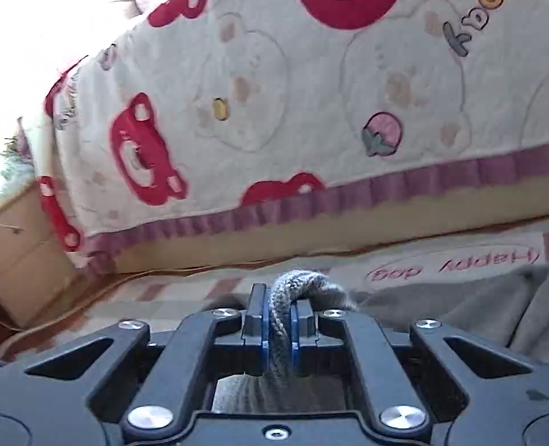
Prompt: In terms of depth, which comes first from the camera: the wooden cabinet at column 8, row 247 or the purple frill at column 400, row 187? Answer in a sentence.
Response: The purple frill is in front.

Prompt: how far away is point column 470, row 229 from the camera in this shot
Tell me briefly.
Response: Around 0.623 meters.

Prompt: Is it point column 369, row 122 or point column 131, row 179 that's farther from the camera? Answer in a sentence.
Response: Point column 131, row 179 sits farther back.

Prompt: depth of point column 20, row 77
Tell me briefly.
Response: 1.228 meters.

